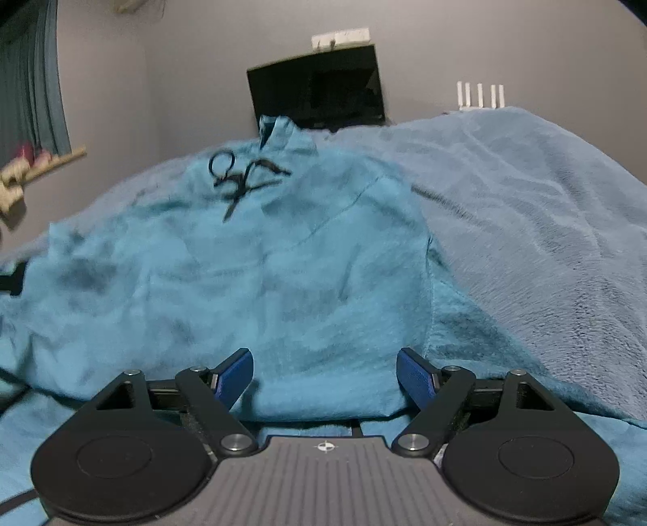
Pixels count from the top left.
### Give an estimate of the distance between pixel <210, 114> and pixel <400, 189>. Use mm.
2341 mm.

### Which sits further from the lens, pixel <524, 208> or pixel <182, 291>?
Pixel <524, 208>.

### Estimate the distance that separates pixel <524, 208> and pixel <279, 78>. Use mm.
1948 mm.

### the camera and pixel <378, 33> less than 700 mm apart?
No.

